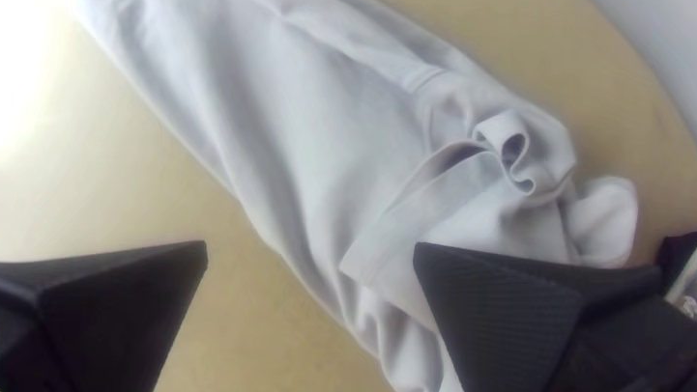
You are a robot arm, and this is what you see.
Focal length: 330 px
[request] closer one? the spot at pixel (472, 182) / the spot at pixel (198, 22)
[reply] the spot at pixel (472, 182)
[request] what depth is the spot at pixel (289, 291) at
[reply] 19.4 cm
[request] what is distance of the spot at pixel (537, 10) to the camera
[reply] 20.4 cm
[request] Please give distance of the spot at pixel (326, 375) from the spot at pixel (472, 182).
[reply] 14.9 cm
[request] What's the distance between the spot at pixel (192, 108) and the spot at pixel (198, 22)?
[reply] 6.3 cm
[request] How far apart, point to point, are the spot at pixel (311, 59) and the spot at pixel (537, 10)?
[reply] 19.0 cm
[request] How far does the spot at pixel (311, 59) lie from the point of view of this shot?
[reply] 18.0 cm
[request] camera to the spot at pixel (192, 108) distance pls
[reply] 19.3 cm
